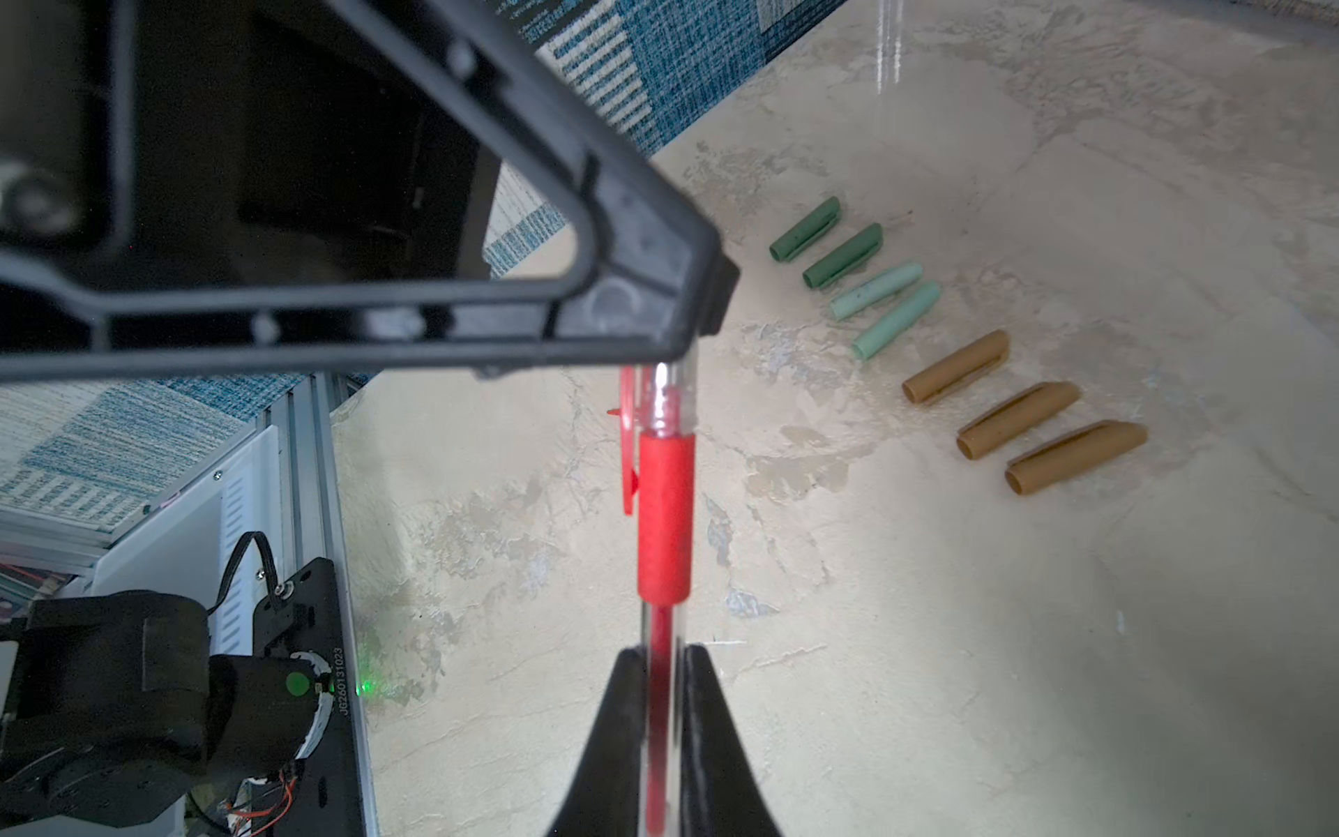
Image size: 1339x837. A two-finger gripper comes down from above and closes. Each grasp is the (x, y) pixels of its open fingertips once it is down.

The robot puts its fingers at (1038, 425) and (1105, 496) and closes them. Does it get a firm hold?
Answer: No

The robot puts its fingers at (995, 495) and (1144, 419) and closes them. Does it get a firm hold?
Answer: Yes

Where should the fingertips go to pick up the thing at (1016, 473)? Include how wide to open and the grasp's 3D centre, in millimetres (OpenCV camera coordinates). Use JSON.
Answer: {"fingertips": [[999, 497], [1144, 421]], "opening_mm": 74, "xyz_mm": [198, 21, 229]}

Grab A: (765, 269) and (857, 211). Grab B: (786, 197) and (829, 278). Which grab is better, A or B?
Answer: A

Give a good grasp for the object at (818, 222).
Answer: [[766, 270], [849, 202]]

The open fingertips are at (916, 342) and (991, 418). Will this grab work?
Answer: No

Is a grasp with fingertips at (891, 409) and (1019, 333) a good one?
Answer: Yes

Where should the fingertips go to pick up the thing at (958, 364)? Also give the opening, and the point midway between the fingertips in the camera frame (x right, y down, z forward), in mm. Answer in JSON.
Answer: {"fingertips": [[935, 349], [981, 402]], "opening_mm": 38, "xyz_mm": [166, -20, 265]}

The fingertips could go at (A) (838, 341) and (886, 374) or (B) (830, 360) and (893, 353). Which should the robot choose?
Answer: A

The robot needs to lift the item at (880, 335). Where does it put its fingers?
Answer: [[877, 312], [918, 349]]

